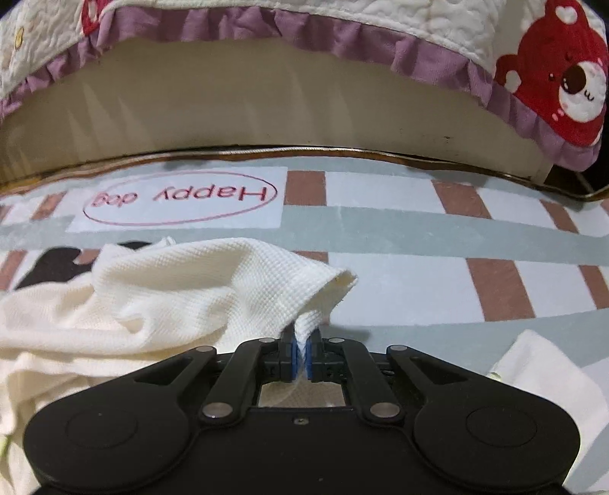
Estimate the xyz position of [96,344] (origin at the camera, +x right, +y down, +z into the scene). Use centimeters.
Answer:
(-12.5, 4.8, 13.7)

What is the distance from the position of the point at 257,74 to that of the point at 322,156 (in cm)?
13.8

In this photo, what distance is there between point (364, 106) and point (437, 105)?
9.5cm

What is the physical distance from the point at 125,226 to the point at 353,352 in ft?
0.925

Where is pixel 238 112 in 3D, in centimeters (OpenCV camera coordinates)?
(-8.0, -20.0, 32.5)

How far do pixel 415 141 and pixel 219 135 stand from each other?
0.268 m

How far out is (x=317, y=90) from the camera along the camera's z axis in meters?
0.295

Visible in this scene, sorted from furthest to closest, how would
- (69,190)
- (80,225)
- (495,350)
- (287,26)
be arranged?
(69,190)
(80,225)
(287,26)
(495,350)

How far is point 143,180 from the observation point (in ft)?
1.050

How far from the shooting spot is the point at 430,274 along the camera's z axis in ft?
0.736

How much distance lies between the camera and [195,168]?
331 mm

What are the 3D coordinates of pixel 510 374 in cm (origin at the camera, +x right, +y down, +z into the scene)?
(15.7, 8.0, 15.7)

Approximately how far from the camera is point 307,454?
4.6cm

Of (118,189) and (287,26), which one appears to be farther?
(118,189)

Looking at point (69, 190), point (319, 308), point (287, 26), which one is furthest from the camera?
point (69, 190)

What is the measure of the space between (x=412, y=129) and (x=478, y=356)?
0.285m

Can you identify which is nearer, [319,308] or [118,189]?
[319,308]

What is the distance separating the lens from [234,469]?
41 millimetres

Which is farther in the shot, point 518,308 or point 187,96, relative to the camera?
point 187,96

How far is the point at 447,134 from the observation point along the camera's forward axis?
31.4 cm

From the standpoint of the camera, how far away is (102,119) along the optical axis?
0.322 meters

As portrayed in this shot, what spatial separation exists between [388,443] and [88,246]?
326 millimetres

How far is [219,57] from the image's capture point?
26.4 centimetres
